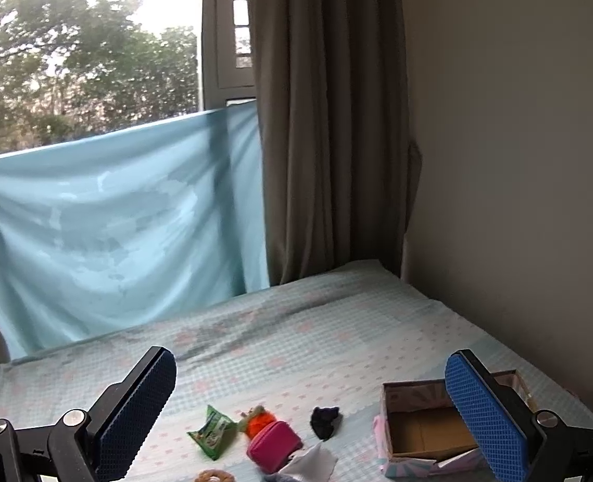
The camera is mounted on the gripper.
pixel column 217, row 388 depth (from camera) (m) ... 0.714
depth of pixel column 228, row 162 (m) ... 1.118
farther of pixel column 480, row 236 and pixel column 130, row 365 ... pixel column 480, row 236
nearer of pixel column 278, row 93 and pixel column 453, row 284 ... pixel column 278, row 93
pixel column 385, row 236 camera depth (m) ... 1.286
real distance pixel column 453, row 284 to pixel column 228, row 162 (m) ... 0.926
